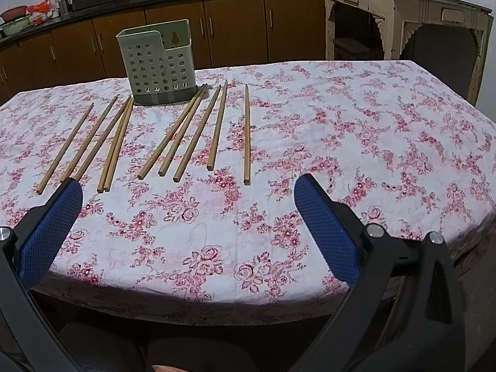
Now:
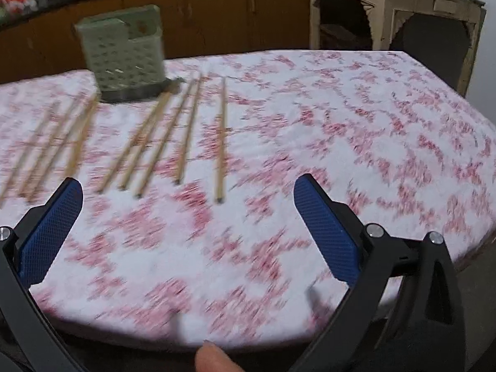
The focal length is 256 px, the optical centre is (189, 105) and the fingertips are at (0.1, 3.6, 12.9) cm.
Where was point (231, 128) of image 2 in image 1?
[255, 126]
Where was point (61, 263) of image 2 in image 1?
[103, 238]
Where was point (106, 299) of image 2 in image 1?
[148, 265]
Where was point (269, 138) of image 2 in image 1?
[288, 133]
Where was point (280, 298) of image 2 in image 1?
[301, 261]
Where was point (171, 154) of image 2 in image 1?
[204, 146]
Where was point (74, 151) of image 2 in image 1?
[113, 145]
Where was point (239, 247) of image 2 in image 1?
[264, 220]
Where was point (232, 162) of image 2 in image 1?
[257, 153]
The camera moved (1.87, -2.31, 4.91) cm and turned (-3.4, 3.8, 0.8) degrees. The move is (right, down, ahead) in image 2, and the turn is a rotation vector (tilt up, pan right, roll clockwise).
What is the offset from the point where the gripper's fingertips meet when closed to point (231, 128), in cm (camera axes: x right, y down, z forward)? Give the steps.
Same point in image 1: (255, 126)
Lens distortion: small
Without the rotation = (255, 126) rotated by (3.4, -3.8, -0.8) degrees = (237, 110)
Shift in y = 110 − 128 = -18 px
Pixels from centre = 110 − 105 = 5 px
Depth = (focal length × move down − pixels from centre × move ahead) / shift = (256 × (-2.31) − 5 × 4.91) / (-18) = (-591.36 − 24.55) / (-18) = -615.91 / (-18) = 34.2 cm
Right of the camera ≈ 5.7 cm
Down from the camera ≈ 3.2 cm
From the fingertips = (right, down, depth) − fingertips = (5.7, 3.2, 34.2) − (0.1, 3.6, 12.9) = (5.6, -0.4, 21.3) cm
Between the fingers? no
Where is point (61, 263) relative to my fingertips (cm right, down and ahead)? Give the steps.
Same point in image 1: (103, 238)
Lens distortion: too large to triangulate
Depth by eye ≈ 18.9 cm
Right of the camera ≈ -12.4 cm
Down from the camera ≈ 15.3 cm
From the fingertips = (right, down, depth) − fingertips = (-12.4, 15.3, 18.9) − (0.1, 3.6, 12.9) = (-12.5, 11.7, 6.0) cm
Between the fingers? no
